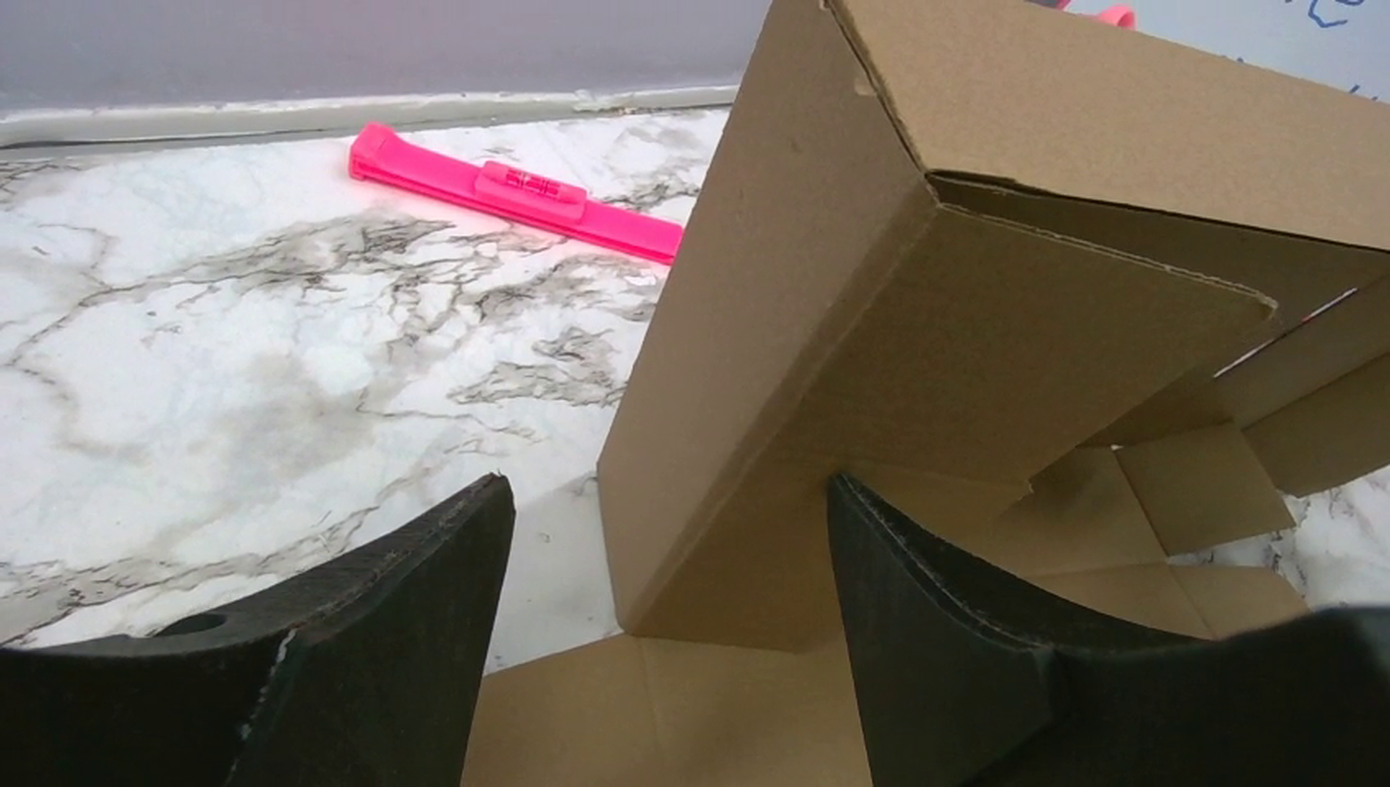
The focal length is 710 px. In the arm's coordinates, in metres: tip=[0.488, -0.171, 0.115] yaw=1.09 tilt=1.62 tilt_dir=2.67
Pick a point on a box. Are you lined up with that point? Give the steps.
Box: at (992, 274)
Spot straight below the gripper: (587, 668)
Error right in the image: about 0.030 m
Error up in the image: about -0.005 m (measured parallel to the ground, though from here the point appears above the landing spot)
Image right, in the arm's axes = (cos(yaw), sin(yaw)) = (cos(1.09), sin(1.09)) = (0.462, 0.887)
Image up, in the arm's axes = (-sin(yaw), cos(yaw)) = (-0.887, 0.462)
Move = error right * image right + error up * image up = 0.030 * (0.462, 0.887) + (-0.005) * (-0.887, 0.462) = (0.018, 0.024) m
Goal = tip + move = (0.488, -0.171) + (0.018, 0.024) = (0.506, -0.147) m
Distance to move = sqrt(0.018^2 + 0.024^2) = 0.030 m
Lined up (within 0.02 m)? 0.030 >= 0.02, so no
